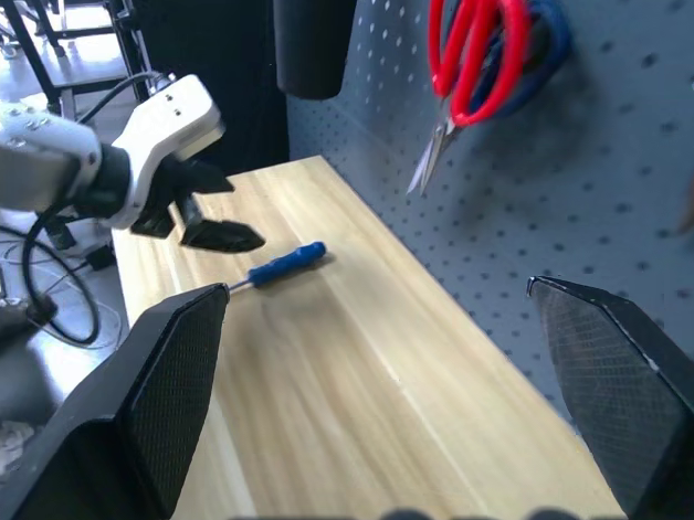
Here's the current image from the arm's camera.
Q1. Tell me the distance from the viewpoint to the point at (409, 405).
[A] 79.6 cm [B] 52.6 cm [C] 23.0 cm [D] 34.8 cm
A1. [D] 34.8 cm

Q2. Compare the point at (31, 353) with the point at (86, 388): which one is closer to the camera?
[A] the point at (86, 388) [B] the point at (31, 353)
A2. [A] the point at (86, 388)

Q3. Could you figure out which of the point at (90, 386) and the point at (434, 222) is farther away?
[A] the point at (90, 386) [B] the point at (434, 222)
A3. [B] the point at (434, 222)

